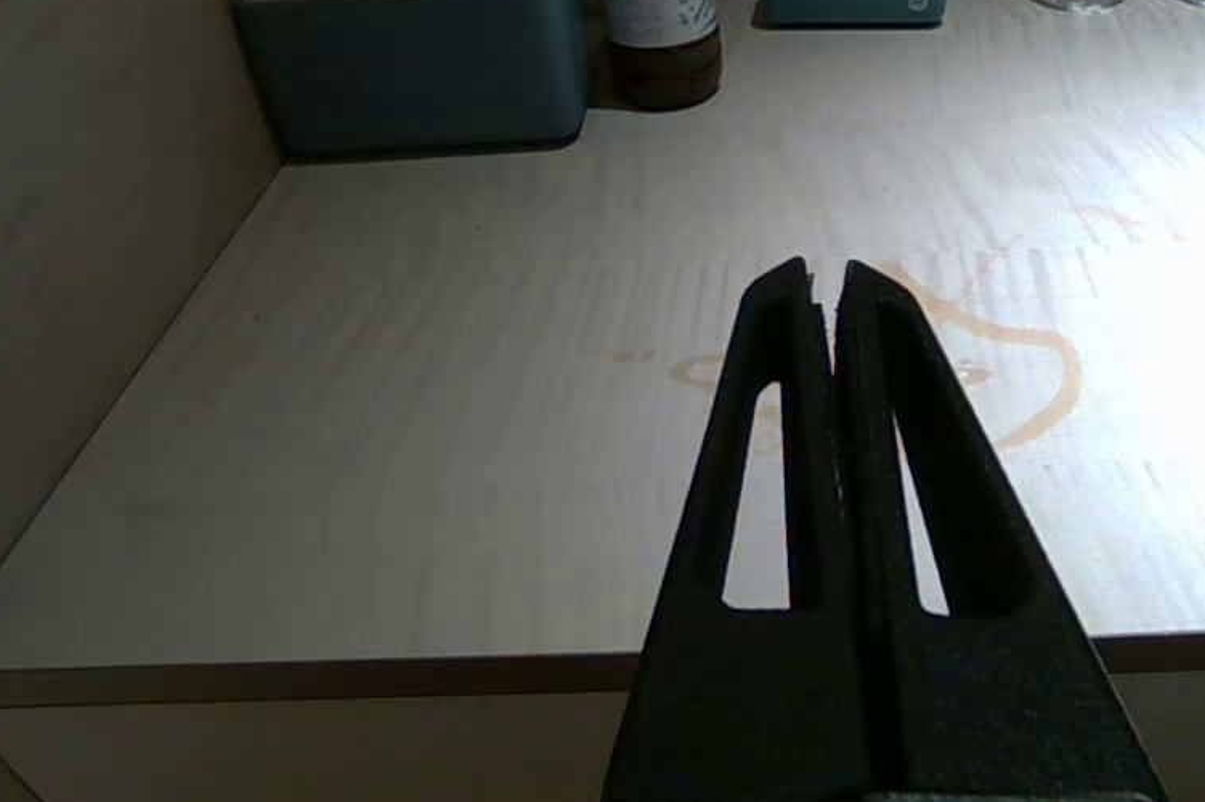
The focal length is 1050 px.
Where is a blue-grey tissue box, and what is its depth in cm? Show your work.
Position in the image: (411, 29)
Edge pixels: (247, 53), (583, 30)
Span in the image = sqrt((583 - 247)**2 + (53 - 30)**2) = 337 px
True span ~ 16.8 cm
Distance = focal length * true span / span in the image = 1050 * 16.8 / 337 = 52.3 cm
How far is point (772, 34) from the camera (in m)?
0.663
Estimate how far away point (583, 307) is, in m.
0.450
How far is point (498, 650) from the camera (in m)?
0.318
